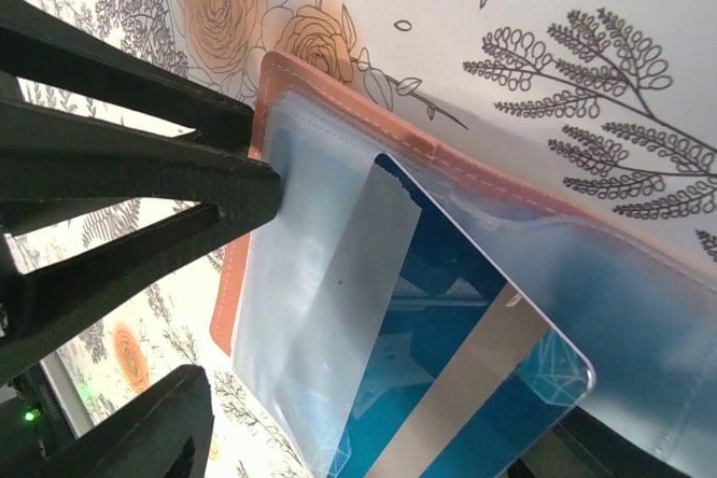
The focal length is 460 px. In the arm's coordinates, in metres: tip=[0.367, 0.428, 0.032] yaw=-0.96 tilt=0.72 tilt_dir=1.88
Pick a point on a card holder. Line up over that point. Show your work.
Card holder: at (662, 327)
Spot straight below the gripper: (361, 381)
Error right in the image ≈ 0.049 m
Error up in the image ≈ 0.023 m
Image right, in the arm's axes = (cos(yaw), sin(yaw)) = (cos(-0.96), sin(-0.96)) = (0.574, -0.819)
Image up, in the arm's axes = (-sin(yaw), cos(yaw)) = (0.819, 0.574)
Move = error right · image right + error up · image up = 0.049 · (0.574, -0.819) + 0.023 · (0.819, 0.574) = (0.047, -0.027) m
New position = tip + move = (0.367, 0.428) + (0.047, -0.027) = (0.414, 0.401) m
Length of the move = √(0.047² + (-0.027)²) = 0.054 m
Lined up to begin with (within 0.02 m)? 0.054 ≥ 0.02, so no
